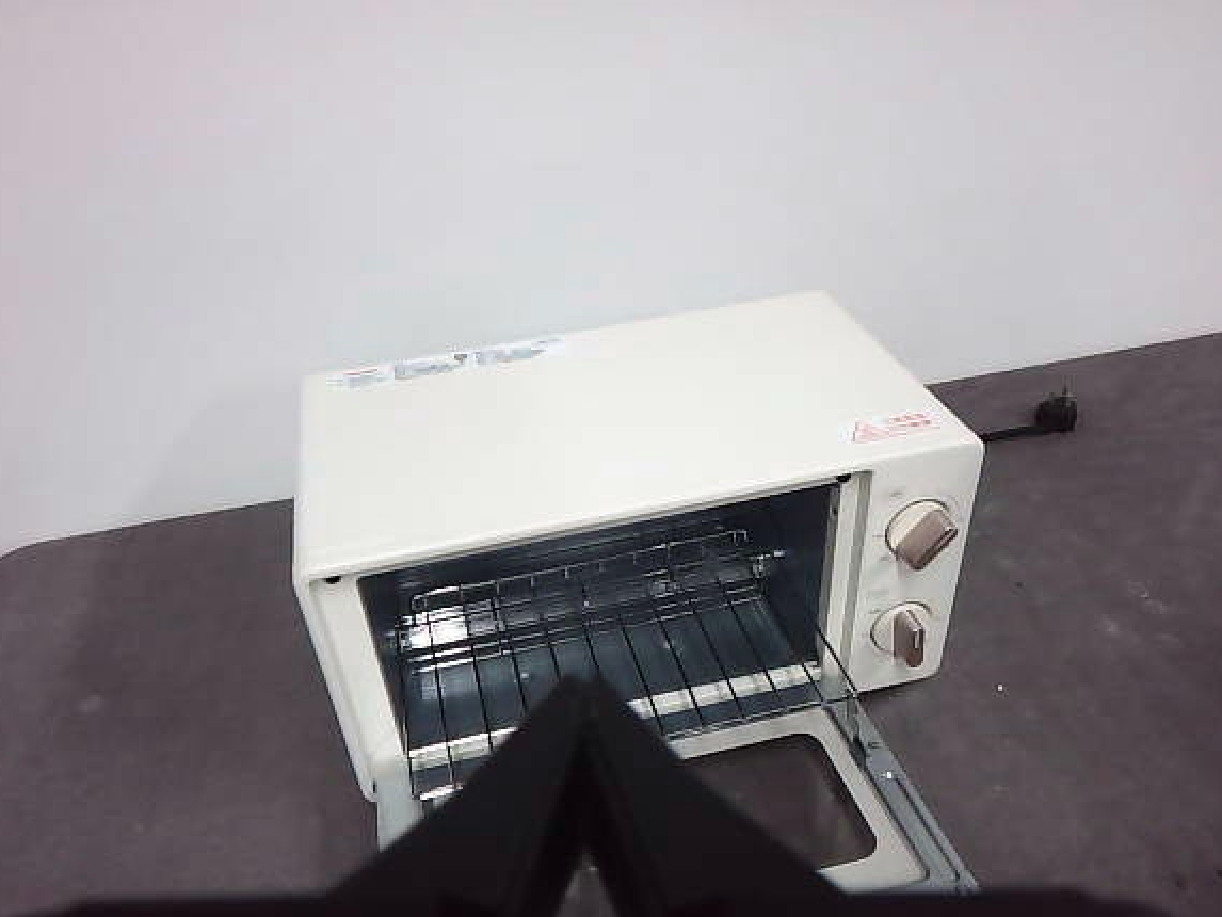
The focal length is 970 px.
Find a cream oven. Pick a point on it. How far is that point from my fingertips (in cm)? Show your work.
Where the fingertips would meet: pixel (590, 746), depth ≈ 12.3 cm
Cream oven: pixel (662, 489), depth ≈ 48.5 cm
Ahead = object depth − fingertip depth = 48.5 − 12.3 = 36.2 cm
Right of the fingertips ≈ 3.9 cm
Down from the fingertips ≈ -4.2 cm
Straight-line distance = √(ahead² + right² + down²) = √(36.2² + 3.9² + (-4.2)²) = 36.7 cm
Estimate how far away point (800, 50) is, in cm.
73.9
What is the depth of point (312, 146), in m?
0.709
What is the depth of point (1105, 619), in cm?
67.9
